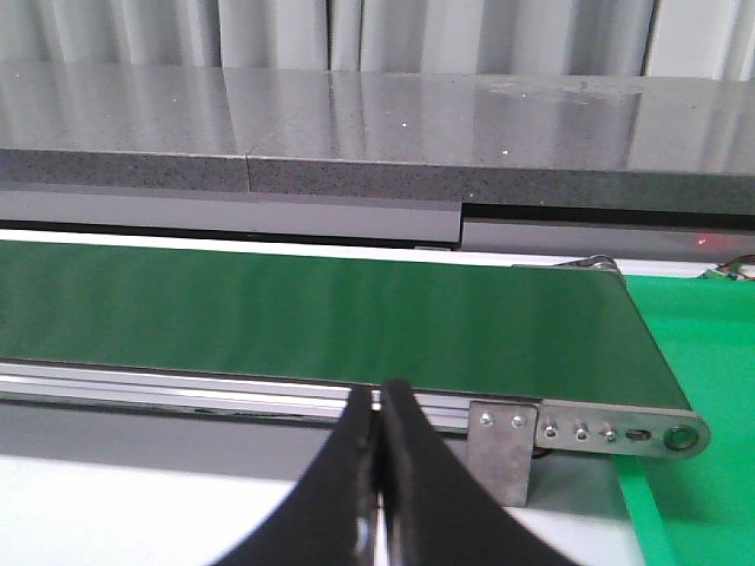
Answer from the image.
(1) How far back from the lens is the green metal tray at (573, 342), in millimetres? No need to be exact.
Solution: 342
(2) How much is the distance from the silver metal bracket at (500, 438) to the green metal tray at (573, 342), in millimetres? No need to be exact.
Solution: 78
